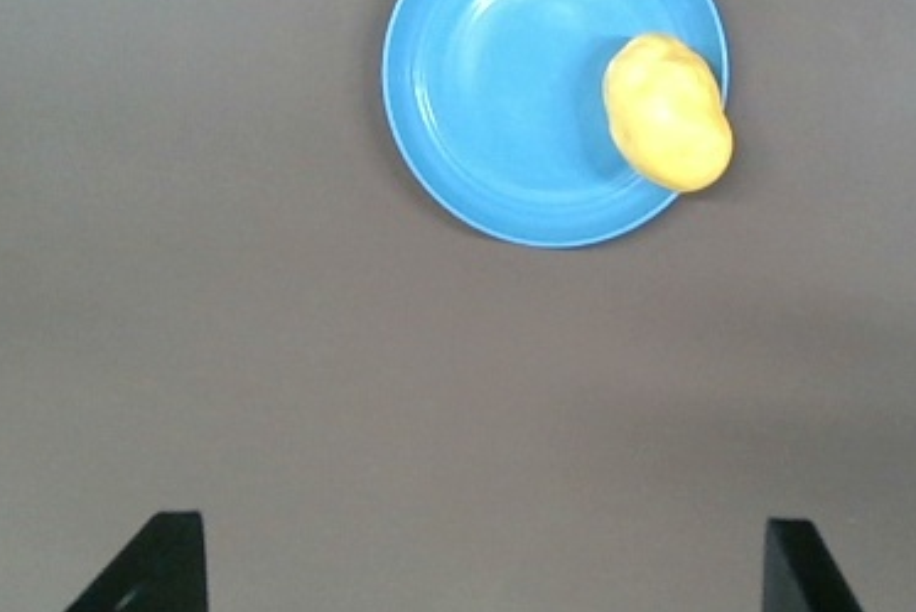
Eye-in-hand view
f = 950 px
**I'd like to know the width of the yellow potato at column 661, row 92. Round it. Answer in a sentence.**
The yellow potato at column 661, row 92 measures 6 cm across.

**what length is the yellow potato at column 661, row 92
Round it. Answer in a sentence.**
From one end to the other, the yellow potato at column 661, row 92 is roughly 9 cm.

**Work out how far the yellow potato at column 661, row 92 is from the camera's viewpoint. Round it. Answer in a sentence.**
The image puts the yellow potato at column 661, row 92 at a depth of 52 cm.

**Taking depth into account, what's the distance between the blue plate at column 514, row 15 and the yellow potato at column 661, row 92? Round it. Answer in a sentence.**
The vector from the blue plate at column 514, row 15 to the yellow potato at column 661, row 92 has a length of 11 cm.

